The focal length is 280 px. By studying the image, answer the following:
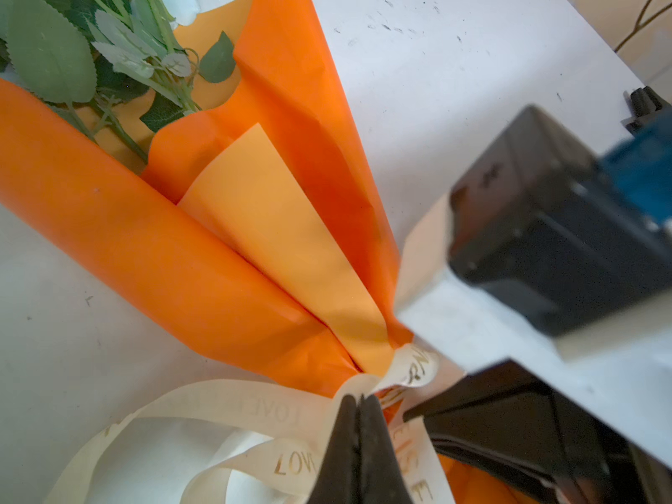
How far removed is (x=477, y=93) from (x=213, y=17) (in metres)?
0.270

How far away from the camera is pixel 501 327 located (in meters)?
0.064

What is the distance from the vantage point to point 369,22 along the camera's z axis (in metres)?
0.305

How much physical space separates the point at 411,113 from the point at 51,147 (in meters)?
0.261

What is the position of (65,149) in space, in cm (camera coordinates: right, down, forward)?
(-11.2, -4.0, 12.8)

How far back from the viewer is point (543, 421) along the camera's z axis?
0.097 metres

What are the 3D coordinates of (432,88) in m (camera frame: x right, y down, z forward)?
(0.104, -0.162, 0.291)

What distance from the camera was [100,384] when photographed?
17.9 centimetres

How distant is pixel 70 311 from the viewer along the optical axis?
188 mm

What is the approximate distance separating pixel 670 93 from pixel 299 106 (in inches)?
23.76

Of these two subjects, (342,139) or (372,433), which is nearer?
(372,433)

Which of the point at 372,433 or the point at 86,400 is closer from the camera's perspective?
the point at 372,433

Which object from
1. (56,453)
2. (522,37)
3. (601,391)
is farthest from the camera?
(522,37)

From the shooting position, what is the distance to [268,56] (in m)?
0.172

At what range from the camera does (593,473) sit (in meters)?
0.084

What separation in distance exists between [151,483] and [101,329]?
0.089m

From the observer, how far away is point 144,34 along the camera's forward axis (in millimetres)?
221
